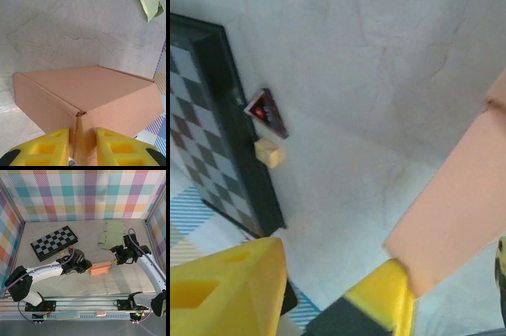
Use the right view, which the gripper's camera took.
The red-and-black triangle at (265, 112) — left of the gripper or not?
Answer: Yep.
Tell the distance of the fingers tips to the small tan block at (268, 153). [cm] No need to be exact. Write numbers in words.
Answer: Forty-one centimetres.
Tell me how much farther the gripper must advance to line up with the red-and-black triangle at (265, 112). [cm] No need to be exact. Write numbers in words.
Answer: Thirty-two centimetres.
